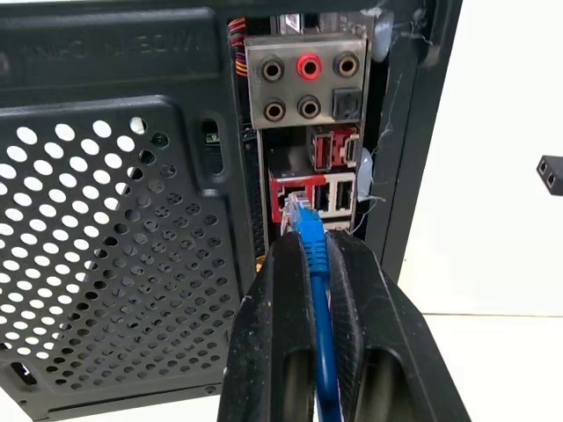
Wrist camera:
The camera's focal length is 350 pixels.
Operator: Distance of the red-framed port at (x=287, y=187) from camera < 10 in? Answer yes or no.
Robot: yes
Operator: For the surface at (x=192, y=57) and the surface at (x=391, y=221), whose distance to the camera is larger?
Robot: the surface at (x=391, y=221)
Operator: How far from the red-framed port at (x=287, y=187) is the surface at (x=246, y=231), in inches?
Robot: 0.9 in
Operator: Tell me: the surface at (x=98, y=355) or the surface at (x=246, y=231), which is nearer the camera?
Robot: the surface at (x=246, y=231)
Operator: The surface at (x=363, y=323) nearer to the lens than the surface at (x=67, y=262)? Answer yes or no.
Robot: yes
Operator: At what distance from the camera does the surface at (x=325, y=404) appear, in inches?
Robot: 2.7 in
